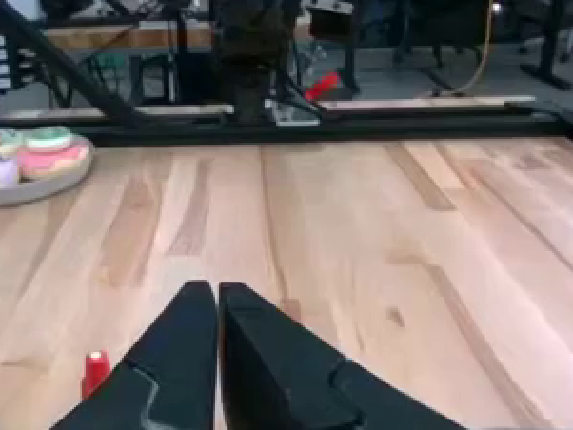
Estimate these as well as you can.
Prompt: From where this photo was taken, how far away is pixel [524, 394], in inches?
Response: 14.2 in

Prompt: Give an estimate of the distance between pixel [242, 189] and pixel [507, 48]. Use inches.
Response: 185.5 in

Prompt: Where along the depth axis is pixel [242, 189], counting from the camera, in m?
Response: 0.620 m

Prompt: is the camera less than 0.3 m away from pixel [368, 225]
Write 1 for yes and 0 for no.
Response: 0

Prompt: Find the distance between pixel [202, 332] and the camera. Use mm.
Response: 84 mm

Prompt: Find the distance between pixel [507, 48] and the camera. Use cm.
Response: 488.1 cm

